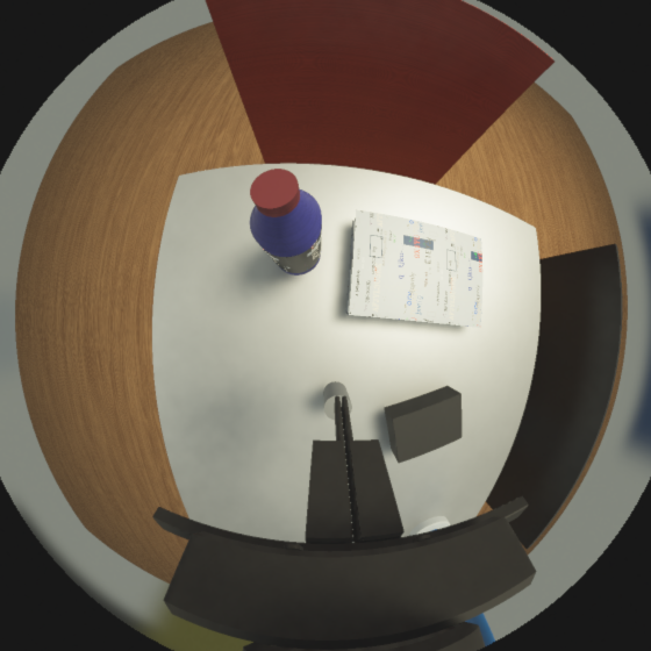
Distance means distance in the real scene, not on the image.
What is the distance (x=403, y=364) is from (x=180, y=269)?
33.7cm

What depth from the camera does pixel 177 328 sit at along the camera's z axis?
0.885 feet

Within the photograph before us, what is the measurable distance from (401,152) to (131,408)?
1.819 metres

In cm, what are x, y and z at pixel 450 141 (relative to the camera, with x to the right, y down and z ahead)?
(38.5, -56.8, 44.3)

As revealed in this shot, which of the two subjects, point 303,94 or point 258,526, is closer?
point 258,526

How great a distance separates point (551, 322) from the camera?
1.278ft

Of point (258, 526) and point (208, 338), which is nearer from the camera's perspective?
point (208, 338)

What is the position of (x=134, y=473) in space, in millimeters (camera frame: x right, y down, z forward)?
(-1407, 1090, 943)

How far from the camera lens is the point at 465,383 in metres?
0.285

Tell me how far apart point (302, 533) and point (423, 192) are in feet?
2.050

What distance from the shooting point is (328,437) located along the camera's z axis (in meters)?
0.283

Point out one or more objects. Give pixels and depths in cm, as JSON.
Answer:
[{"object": "bottle", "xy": [286, 227], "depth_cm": 14.1}, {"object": "cylinder", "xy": [331, 392], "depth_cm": 24.3}, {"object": "book", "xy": [414, 271], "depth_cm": 24.2}, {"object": "box", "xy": [424, 423], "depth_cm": 24.6}]

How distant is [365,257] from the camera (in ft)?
0.786

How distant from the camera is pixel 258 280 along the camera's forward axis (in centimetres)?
26.9

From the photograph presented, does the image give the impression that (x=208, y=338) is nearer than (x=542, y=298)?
Yes

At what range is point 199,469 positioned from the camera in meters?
0.283

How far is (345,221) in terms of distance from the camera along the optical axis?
268mm

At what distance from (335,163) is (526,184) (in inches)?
57.73
